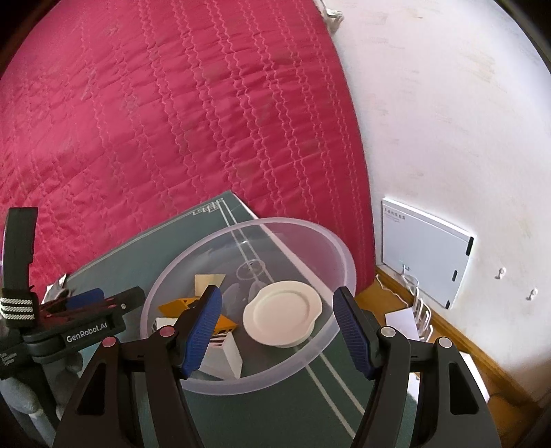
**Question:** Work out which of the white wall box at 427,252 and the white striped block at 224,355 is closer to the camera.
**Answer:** white striped block

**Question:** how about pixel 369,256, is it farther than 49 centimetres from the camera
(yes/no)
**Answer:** Yes.

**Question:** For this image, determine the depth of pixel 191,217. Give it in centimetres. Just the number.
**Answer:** 48.8

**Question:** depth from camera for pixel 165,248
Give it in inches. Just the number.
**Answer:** 15.3

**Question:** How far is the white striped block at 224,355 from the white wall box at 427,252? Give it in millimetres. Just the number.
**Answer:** 745

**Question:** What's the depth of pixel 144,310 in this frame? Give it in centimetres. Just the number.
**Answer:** 19.1

